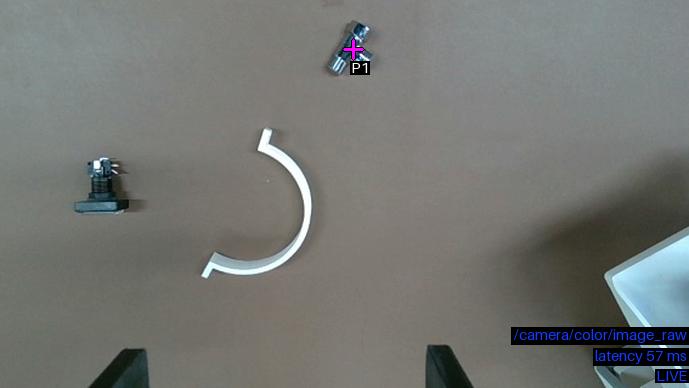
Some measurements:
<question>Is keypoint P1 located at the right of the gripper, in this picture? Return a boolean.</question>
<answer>true</answer>
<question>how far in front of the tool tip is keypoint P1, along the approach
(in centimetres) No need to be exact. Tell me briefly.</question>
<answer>Approx. 36 centimetres.</answer>
